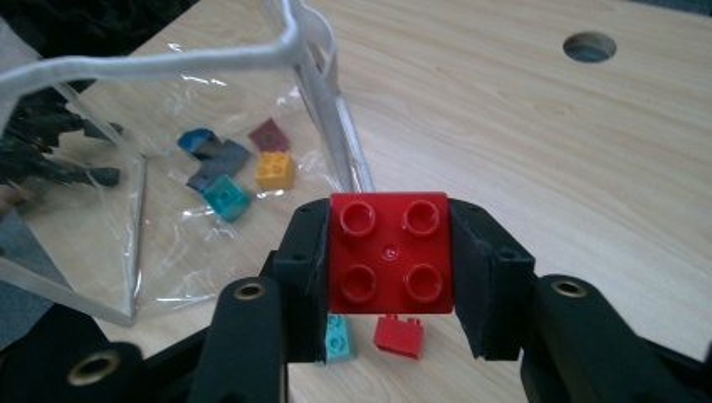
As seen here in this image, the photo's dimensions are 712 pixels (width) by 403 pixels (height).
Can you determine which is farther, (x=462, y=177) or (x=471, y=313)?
(x=462, y=177)

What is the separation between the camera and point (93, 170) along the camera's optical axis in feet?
1.303

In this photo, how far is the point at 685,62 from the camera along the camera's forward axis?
347 mm

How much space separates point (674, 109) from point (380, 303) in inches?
14.82

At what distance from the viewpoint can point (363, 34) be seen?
463mm

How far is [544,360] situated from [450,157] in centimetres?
29.3

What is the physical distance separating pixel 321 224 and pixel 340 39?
17.07 inches

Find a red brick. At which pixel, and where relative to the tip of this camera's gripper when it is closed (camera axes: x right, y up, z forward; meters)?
(390, 252), offset (0.001, -0.007, -0.013)

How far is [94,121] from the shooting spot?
420 millimetres

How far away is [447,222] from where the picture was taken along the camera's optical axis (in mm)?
100

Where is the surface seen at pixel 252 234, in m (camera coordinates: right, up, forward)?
(-0.097, -0.031, 0.344)

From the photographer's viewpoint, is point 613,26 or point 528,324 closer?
point 528,324

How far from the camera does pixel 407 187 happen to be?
1.109 feet

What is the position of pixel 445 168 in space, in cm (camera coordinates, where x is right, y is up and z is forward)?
(8.4, 3.0, 34.0)

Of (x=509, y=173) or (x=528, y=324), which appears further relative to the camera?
(x=509, y=173)

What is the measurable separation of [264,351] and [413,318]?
214 millimetres

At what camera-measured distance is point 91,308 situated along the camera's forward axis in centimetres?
28.2

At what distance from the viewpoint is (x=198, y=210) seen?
37.0 centimetres
